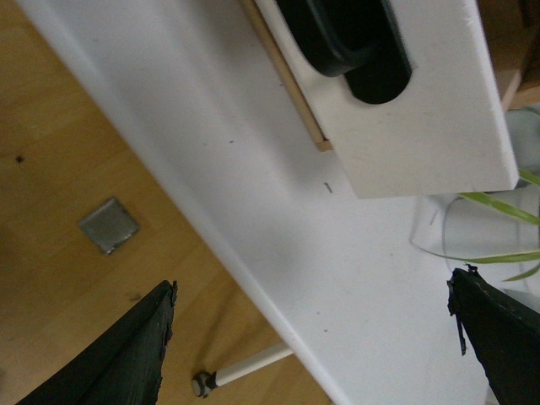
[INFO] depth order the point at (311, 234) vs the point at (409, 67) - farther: The point at (311, 234).
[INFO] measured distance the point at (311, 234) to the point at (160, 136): 17.6 centimetres.
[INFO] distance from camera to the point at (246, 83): 29.7 centimetres.
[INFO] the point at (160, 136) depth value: 24.2 centimetres.
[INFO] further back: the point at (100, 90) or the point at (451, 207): The point at (451, 207).
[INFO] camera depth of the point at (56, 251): 85.2 centimetres.
